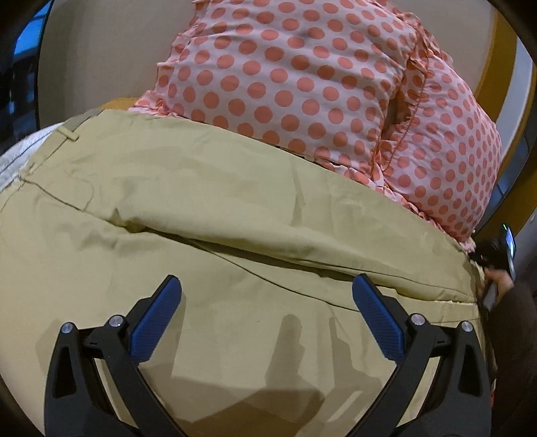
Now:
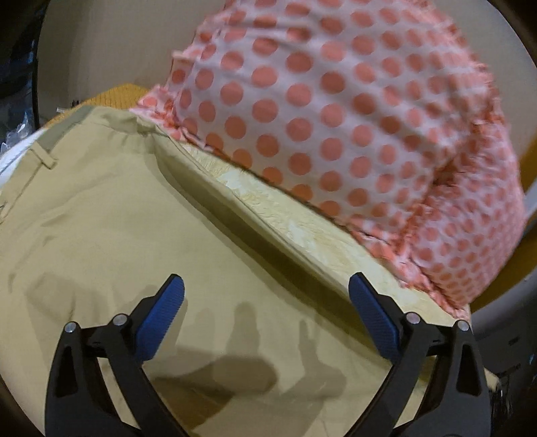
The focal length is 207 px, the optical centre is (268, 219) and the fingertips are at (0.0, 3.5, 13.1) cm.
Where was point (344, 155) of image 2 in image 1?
[294, 101]
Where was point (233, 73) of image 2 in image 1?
[204, 64]
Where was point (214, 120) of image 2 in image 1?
[195, 99]
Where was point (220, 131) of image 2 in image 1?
[200, 106]
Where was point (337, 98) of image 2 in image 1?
[279, 63]
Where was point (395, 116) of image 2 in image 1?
[327, 65]
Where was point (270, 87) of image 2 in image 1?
[230, 67]
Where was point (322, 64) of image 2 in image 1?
[264, 44]
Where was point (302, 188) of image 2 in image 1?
[270, 133]
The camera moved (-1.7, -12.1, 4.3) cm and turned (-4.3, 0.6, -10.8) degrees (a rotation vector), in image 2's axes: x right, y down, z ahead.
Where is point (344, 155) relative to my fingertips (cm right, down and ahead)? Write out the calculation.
In image 1: (294, 101)
Lens distortion: too large to triangulate
Depth by eye ≈ 23.5 cm
Right of the camera ≈ 9.4 cm
Down from the camera ≈ -7.9 cm
Offset = (right, down, depth) − fingertips = (9.4, -7.9, 23.5) − (0.0, 3.5, 13.1) = (9.4, -11.4, 10.4) cm
Between the fingers? no
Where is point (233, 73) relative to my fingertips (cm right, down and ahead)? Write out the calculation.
In image 1: (204, 64)
Lens distortion: too large to triangulate
Depth by eye ≈ 19.6 cm
Right of the camera ≈ -4.1 cm
Down from the camera ≈ -17.1 cm
Offset = (right, down, depth) − fingertips = (-4.1, -17.1, 19.6) − (0.0, 3.5, 13.1) = (-4.1, -20.6, 6.5) cm
Between the fingers? no
